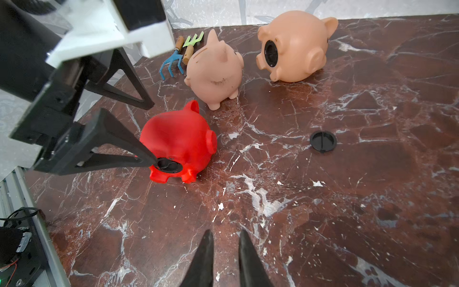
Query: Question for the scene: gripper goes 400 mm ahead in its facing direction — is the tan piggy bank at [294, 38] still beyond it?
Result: No
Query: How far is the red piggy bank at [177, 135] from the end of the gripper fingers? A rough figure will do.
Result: 161 mm
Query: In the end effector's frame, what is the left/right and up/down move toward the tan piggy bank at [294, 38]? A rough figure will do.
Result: 109 mm to the right, 115 mm up
